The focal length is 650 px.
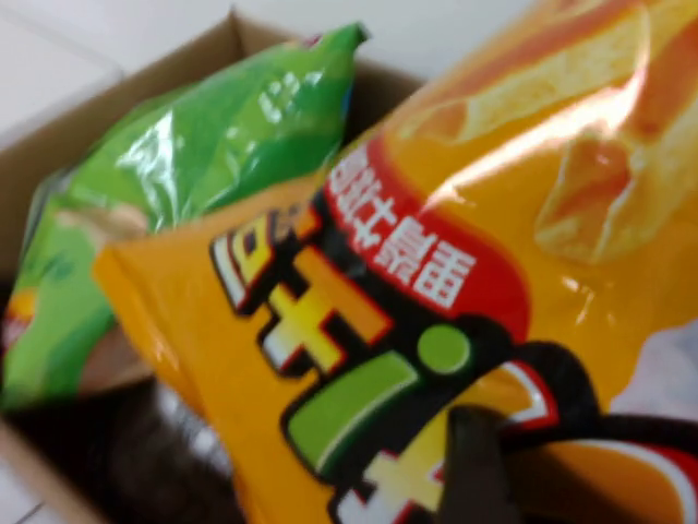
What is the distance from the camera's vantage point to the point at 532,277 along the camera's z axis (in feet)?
0.368

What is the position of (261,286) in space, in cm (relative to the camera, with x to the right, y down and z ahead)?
(-1.7, 0.4, 13.8)

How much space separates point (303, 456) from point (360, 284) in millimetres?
35

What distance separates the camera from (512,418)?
0.110m

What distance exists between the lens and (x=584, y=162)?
0.109 metres

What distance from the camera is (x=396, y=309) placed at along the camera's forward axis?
12.2 centimetres

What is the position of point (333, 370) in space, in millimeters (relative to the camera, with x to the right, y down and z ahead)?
(-1, 19, 126)

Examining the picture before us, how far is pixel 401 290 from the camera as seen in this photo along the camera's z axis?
0.122 metres

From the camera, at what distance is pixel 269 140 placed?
261mm

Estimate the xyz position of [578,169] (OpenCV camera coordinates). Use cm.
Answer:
(4.0, -1.7, 11.0)

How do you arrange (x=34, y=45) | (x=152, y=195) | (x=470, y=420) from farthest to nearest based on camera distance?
(x=34, y=45) > (x=152, y=195) > (x=470, y=420)

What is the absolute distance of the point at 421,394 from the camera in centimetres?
11.8

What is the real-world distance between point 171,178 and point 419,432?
0.172 meters

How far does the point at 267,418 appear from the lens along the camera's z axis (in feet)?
0.431

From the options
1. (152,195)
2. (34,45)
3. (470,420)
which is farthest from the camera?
(34,45)

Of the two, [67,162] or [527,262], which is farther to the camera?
[67,162]

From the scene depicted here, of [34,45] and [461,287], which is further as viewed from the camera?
[34,45]

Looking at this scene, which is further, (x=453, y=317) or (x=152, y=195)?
(x=152, y=195)

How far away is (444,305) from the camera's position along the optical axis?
118 millimetres

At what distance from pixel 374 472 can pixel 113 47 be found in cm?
46.3

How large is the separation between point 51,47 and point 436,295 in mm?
485

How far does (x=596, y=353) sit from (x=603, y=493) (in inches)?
0.88
